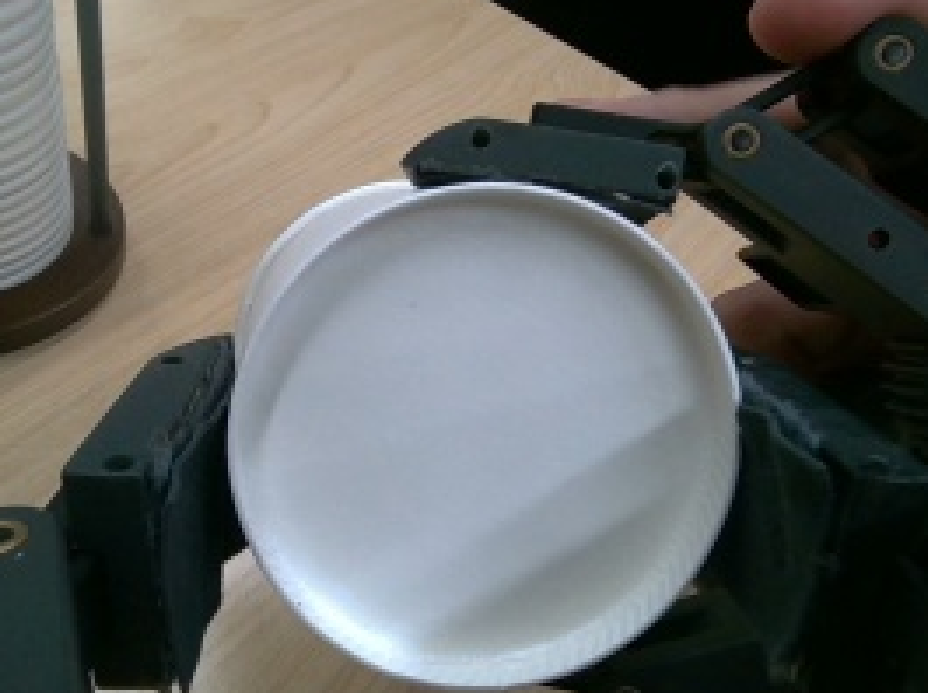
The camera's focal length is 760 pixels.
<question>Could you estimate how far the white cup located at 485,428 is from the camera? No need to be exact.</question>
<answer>roughly 3 inches</answer>
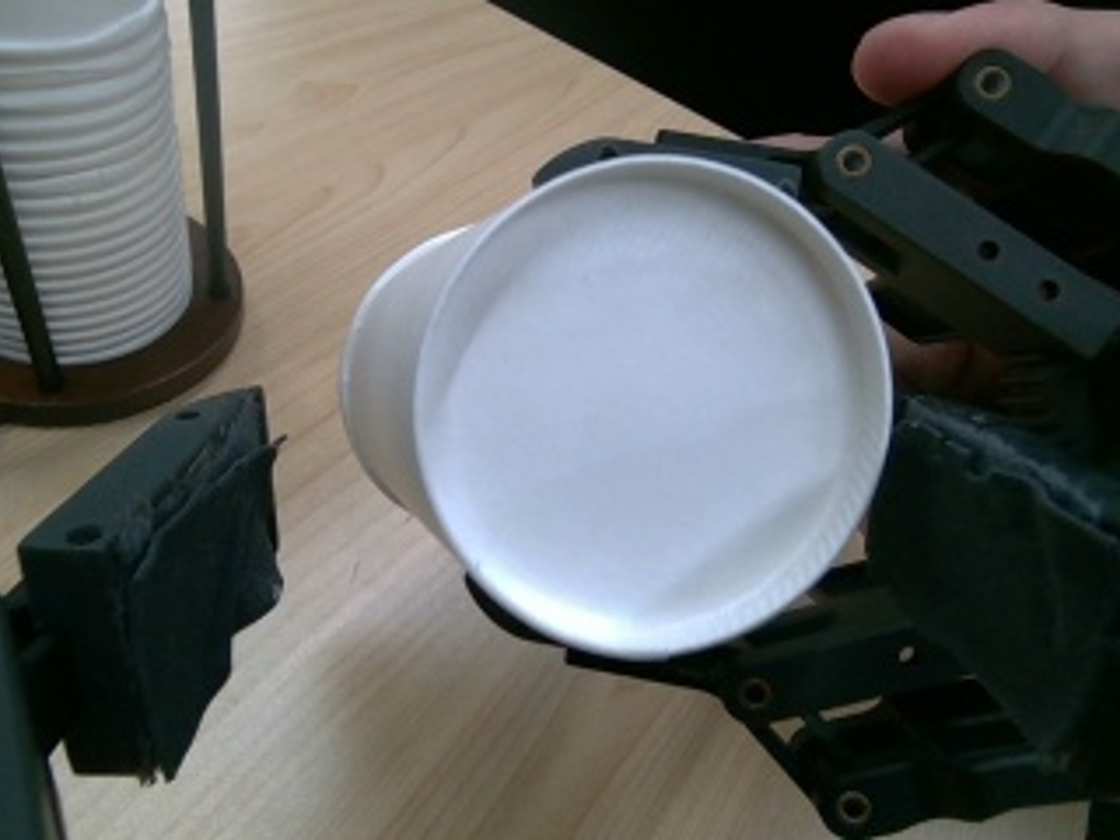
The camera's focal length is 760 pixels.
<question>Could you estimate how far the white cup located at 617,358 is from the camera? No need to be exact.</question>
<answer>roughly 3 inches</answer>
